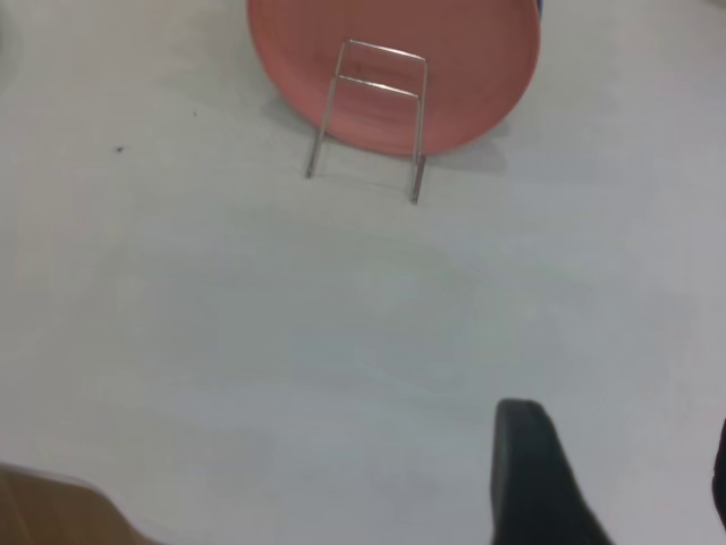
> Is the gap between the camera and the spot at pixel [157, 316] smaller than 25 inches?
yes
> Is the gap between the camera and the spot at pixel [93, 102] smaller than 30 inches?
yes
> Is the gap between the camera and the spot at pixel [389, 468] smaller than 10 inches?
no
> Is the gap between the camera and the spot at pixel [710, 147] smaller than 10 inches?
no
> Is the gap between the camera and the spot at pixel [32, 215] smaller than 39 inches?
yes
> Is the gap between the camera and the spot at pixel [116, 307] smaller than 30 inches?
yes
